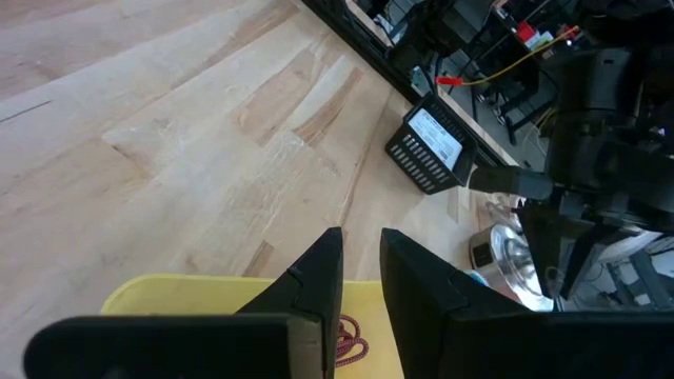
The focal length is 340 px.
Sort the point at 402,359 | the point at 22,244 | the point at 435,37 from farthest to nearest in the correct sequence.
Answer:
the point at 435,37, the point at 22,244, the point at 402,359

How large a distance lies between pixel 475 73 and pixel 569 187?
4164mm

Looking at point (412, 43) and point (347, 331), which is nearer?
point (347, 331)

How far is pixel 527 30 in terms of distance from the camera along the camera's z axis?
3.46m

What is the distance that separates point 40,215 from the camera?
18.5cm

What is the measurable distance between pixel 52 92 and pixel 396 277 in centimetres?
25.7

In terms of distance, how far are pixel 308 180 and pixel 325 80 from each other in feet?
0.60

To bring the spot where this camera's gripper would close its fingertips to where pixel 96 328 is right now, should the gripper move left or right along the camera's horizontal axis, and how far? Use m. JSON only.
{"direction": "left", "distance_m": 0.034}

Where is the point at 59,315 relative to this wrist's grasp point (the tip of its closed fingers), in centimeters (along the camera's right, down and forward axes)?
(-14.8, 4.5, 6.0)

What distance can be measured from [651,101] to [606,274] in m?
3.67

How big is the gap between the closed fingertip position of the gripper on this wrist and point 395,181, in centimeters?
32.8

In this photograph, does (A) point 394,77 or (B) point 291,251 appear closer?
(B) point 291,251

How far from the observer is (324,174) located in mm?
353

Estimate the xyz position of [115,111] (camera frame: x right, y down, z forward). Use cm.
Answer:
(-15.8, -5.5, 24.4)

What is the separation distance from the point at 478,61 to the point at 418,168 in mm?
4011

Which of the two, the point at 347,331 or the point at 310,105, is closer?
the point at 347,331

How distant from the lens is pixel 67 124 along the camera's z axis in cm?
21.8

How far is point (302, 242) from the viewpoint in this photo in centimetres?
28.9

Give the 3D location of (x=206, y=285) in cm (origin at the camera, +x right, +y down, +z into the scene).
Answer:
(-5.9, 4.5, 15.6)

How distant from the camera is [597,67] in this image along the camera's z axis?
0.27m

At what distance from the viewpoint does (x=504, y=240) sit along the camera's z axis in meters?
0.45

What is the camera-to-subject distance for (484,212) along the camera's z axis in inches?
21.52

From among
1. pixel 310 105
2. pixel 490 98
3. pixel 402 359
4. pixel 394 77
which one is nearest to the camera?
pixel 402 359

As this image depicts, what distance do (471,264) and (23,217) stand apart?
17.11 inches

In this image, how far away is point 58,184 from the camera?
0.648 feet

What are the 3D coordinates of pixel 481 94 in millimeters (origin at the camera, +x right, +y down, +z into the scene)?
(1698, -1093, 3969)

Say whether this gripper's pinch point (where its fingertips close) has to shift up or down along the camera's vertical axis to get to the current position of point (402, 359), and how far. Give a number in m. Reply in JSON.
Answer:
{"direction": "down", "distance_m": 0.025}
